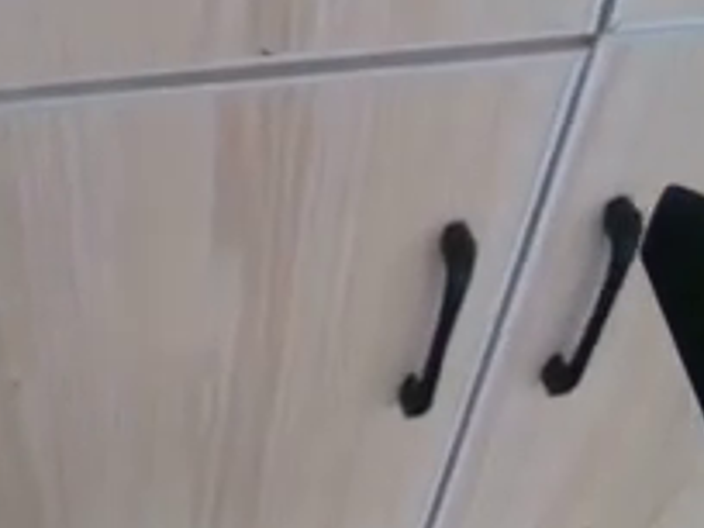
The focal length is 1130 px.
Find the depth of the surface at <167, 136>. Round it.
About 47 cm.
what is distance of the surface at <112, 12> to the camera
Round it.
About 41 cm.
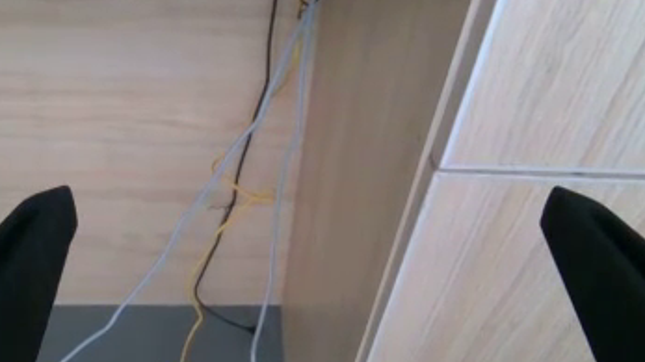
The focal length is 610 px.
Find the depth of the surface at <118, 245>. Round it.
About 109 cm.
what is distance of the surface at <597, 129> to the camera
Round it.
About 42 cm.
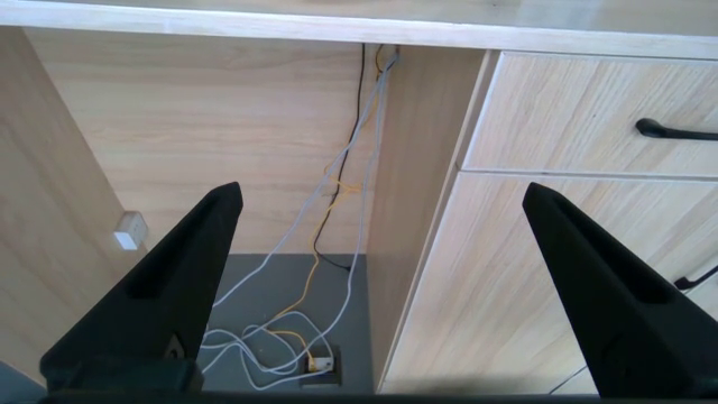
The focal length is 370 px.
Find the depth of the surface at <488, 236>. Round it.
About 47 cm.
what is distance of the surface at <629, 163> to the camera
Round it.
About 42 cm.
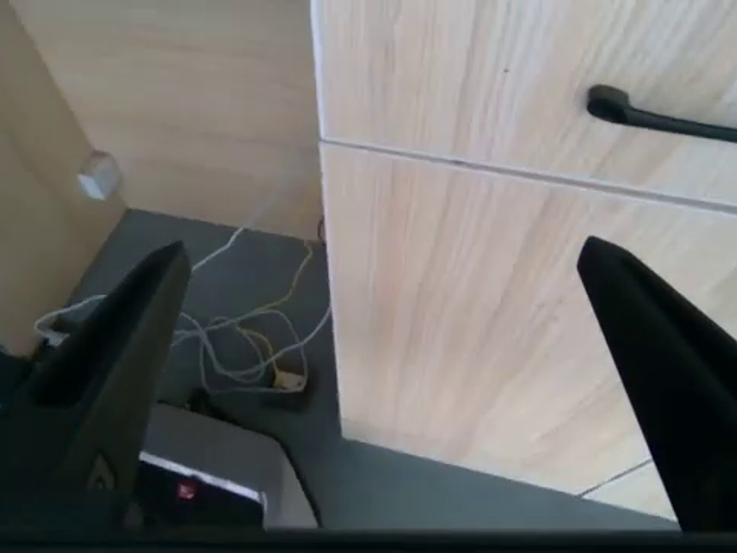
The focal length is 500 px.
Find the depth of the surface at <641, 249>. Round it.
About 43 cm.
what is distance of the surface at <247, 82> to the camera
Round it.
About 92 cm.
